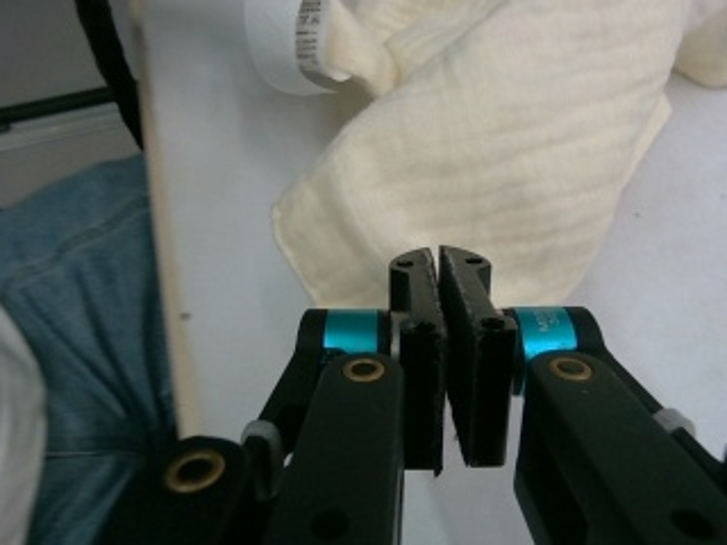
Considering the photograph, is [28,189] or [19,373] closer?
[19,373]

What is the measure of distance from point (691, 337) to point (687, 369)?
12mm

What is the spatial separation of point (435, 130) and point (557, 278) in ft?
0.210

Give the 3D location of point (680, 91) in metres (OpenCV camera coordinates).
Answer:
(0.150, -0.086, 0.226)

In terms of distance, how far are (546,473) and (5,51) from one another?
1.705 meters

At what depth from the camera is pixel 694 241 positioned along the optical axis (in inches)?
7.04

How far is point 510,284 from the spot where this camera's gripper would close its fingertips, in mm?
60

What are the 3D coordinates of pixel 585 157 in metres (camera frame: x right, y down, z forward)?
(0.072, -0.037, 0.157)

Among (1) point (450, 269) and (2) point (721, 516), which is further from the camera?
(1) point (450, 269)

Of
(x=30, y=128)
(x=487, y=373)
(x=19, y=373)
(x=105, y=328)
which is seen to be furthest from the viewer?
(x=30, y=128)

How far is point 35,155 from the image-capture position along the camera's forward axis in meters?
1.101

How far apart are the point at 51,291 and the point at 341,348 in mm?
264

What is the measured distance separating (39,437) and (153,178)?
0.132 metres

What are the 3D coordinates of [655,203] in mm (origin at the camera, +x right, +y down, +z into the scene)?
(116, -27, 190)

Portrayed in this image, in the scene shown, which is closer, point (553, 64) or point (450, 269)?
point (450, 269)

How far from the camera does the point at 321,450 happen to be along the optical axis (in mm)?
55

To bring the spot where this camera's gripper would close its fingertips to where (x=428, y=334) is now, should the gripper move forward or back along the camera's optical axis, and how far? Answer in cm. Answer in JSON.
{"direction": "back", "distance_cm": 3.4}

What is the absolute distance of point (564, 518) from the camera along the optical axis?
0.063 meters

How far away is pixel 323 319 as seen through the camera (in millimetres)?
86

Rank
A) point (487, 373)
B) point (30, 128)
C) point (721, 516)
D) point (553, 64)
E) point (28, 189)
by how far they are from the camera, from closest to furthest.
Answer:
point (721, 516) → point (487, 373) → point (553, 64) → point (28, 189) → point (30, 128)

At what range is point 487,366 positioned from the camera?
77mm

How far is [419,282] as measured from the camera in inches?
3.69

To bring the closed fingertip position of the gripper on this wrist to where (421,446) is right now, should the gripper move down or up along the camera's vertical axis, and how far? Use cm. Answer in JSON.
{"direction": "down", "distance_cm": 2.2}

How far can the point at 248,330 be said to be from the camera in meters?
0.178

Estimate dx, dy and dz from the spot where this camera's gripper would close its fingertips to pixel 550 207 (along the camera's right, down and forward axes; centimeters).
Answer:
(4.6, -2.7, 4.3)

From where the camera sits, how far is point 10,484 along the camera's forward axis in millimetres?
214

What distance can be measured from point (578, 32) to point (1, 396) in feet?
0.913
